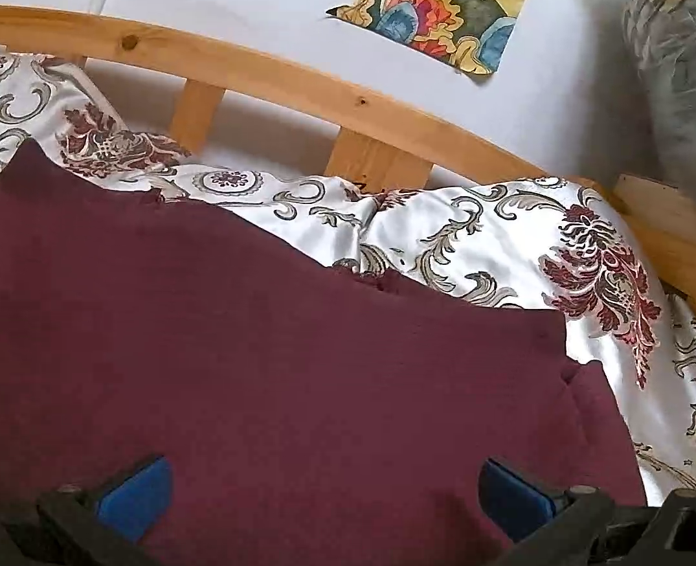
From where this photo was taken, how far away is the spot at <282, 101> in inches?
20.7 inches

Let me know whether the spot at <286, 121> is farther from the camera than 9 inches.
yes

Guess how far the spot at <240, 519> is from the lens. Use inches.
5.4 inches

I'm checking: the spot at <529, 241> further than 10 inches from the camera?
yes

Tell me whether the spot at <378, 74> is closer to the camera than the spot at <357, 513>.
no

From this vantage point, how far off is the spot at <576, 344> in inches?
12.5 inches

Kindly provide the distance between the spot at <286, 121> and the spot at <576, 344>. Use inches.
16.4 inches

